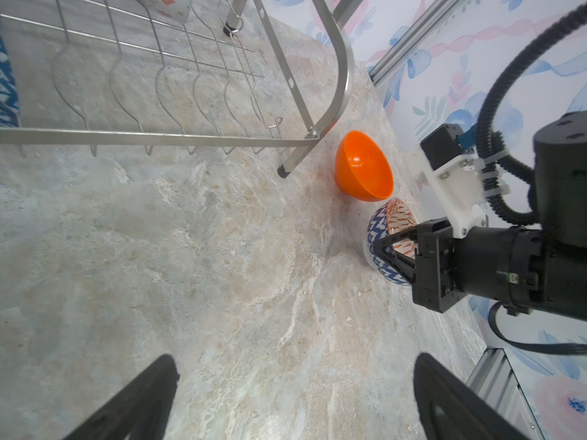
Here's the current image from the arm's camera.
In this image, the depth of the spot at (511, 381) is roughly 515 millimeters.
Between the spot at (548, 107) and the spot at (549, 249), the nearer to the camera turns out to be the spot at (549, 249).
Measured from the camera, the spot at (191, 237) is 240 millimeters away.
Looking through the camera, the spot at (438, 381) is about 77 millimeters away.
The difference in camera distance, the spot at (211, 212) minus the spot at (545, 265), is 95 millimeters.
